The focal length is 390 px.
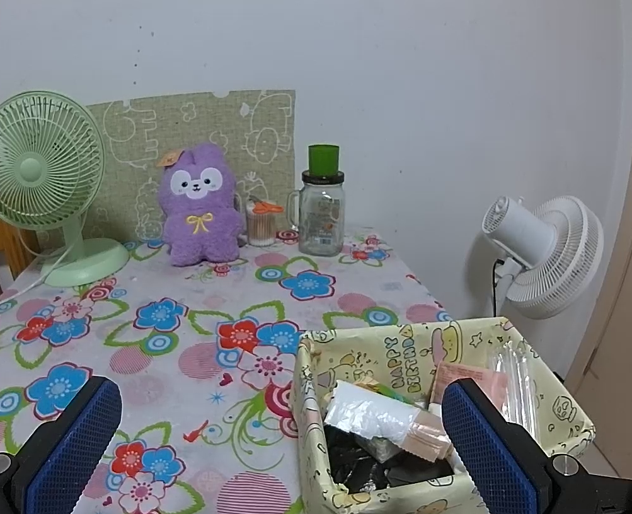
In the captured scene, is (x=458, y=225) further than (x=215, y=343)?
Yes

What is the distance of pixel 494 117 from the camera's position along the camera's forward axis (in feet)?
2.61

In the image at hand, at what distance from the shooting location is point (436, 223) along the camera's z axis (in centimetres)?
87.3

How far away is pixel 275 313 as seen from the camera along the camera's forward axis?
1.679 ft

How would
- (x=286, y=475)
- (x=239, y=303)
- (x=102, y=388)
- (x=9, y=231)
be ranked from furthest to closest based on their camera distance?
(x=9, y=231) → (x=239, y=303) → (x=286, y=475) → (x=102, y=388)

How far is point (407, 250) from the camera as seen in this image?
34.90 inches

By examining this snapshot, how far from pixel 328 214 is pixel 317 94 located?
0.810 feet

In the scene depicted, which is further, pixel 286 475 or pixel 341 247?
pixel 341 247

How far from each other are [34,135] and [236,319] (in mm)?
391

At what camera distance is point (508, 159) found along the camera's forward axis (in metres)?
0.84

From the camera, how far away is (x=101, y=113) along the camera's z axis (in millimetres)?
623

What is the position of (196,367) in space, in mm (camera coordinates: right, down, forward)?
(-131, 122, 401)

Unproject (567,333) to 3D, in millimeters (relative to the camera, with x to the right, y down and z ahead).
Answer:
(908, 262, 1161)

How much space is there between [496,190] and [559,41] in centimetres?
45.7

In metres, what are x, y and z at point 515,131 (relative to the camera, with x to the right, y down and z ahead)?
(0.487, -0.303, 0.819)

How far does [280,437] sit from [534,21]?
1.01 meters

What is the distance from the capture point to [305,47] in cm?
66.3

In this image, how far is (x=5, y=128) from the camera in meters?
0.40

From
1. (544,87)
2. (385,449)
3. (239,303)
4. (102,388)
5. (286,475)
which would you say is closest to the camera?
(102,388)

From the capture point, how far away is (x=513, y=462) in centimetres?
6.8

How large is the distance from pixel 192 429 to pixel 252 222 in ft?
1.42

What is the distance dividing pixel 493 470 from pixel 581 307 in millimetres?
1361

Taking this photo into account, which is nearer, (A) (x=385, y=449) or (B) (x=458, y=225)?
(A) (x=385, y=449)
